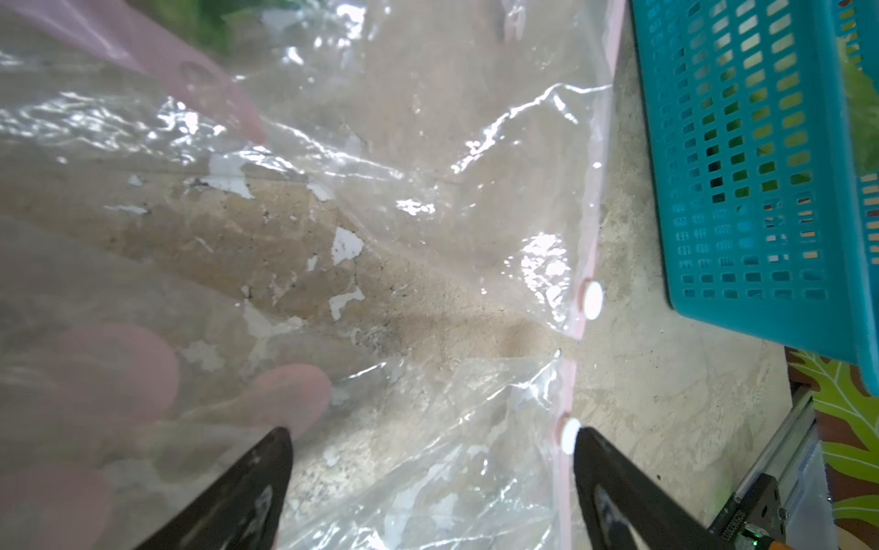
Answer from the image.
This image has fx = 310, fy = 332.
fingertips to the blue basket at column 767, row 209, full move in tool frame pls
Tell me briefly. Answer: It's 20.5cm right, 3.4cm up and 12.4cm forward.
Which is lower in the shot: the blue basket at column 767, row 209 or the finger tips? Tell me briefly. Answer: The finger tips are lower in the shot.
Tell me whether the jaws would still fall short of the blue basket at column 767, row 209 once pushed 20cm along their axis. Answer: no
